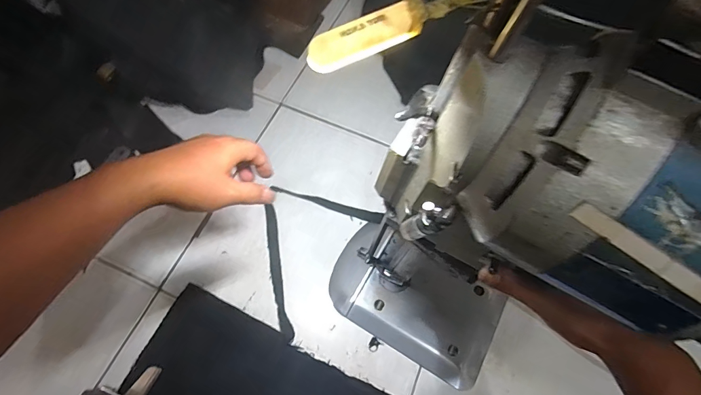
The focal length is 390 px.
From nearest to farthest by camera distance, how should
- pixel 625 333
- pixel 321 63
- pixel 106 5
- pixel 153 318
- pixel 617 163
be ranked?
pixel 617 163 < pixel 321 63 < pixel 625 333 < pixel 153 318 < pixel 106 5

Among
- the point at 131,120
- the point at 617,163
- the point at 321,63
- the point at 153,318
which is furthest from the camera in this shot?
the point at 131,120

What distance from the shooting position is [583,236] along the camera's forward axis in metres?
0.214

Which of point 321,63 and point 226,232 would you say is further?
point 226,232

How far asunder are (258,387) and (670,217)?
18.87 inches

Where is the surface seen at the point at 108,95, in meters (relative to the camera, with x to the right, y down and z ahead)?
(-0.428, -0.179, 0.656)

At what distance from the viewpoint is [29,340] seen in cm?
50.9

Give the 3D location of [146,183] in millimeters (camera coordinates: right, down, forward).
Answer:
(-159, -10, 291)

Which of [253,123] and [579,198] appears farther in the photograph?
[253,123]

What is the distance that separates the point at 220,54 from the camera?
0.601m

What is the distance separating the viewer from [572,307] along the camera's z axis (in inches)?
13.05

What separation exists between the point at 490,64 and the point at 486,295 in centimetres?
46.1

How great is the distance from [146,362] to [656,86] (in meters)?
0.595

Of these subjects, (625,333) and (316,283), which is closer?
(625,333)

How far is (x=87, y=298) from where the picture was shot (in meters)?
0.545

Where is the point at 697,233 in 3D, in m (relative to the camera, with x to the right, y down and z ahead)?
(0.166, 0.017, 0.196)

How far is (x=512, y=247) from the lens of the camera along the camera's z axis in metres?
0.261

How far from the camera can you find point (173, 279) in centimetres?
57.8

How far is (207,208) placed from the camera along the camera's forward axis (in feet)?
1.107

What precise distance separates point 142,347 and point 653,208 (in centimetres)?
57.8

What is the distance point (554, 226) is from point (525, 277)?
149mm

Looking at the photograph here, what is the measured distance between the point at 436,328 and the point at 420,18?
46.4 cm

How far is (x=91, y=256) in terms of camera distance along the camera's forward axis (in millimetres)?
278
